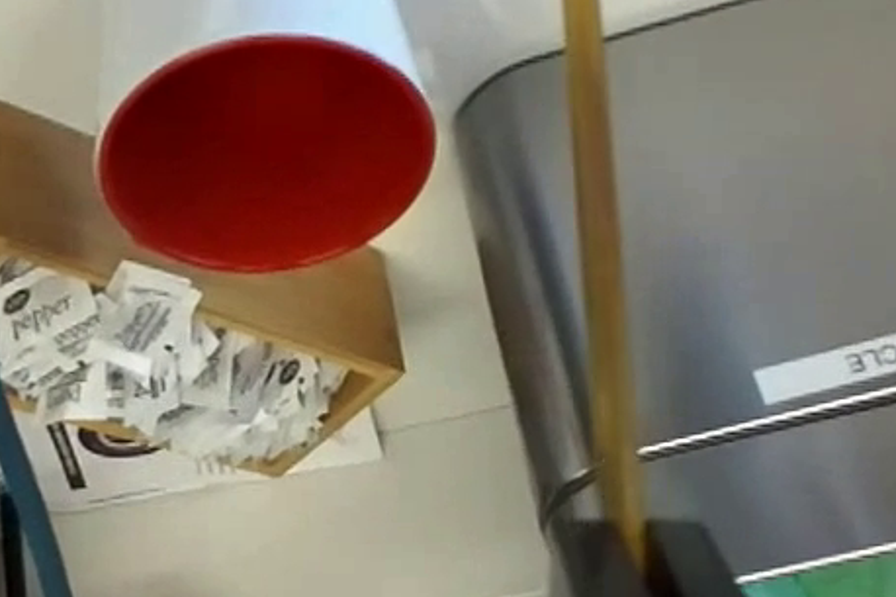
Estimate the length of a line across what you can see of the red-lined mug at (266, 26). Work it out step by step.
True size ≈ 8.0 cm
Edges: (102, 19), (407, 32)
Apparent size = √((407 - 102)² + (32 - 19)²) = 305 px
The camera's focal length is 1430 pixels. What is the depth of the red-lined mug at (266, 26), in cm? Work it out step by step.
Distance = focal length · true size / apparent size = 1430 · 8.0 / 305 = 37.5 cm
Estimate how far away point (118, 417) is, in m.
0.55
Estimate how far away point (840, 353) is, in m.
0.43
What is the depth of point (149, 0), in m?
0.36
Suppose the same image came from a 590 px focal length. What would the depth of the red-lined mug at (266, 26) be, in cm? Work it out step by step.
Distance = focal length · true size / apparent size = 590 · 8.0 / 305 = 15.5 cm
